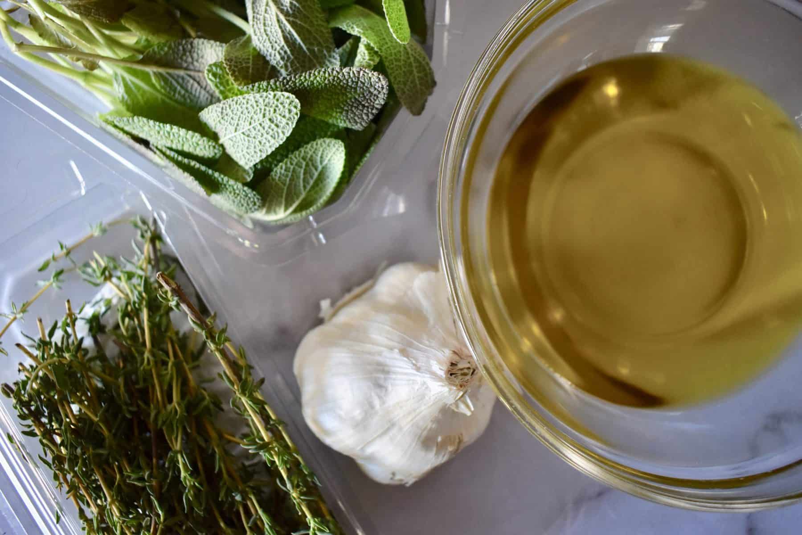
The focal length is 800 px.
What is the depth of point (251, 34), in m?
0.21
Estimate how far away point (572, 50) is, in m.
0.23
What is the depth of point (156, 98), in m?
0.22
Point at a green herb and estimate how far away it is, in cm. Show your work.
Pixel: (334, 94)
Edges: (248, 86), (386, 99)
Size in pixels = sqrt((386 - 248)**2 + (99 - 86)**2) = 139 px
Physical size ~ 3.6 cm
Distance from the camera = focal length * physical size / size in pixels = 800 * 3.6 / 139 = 20.7 cm
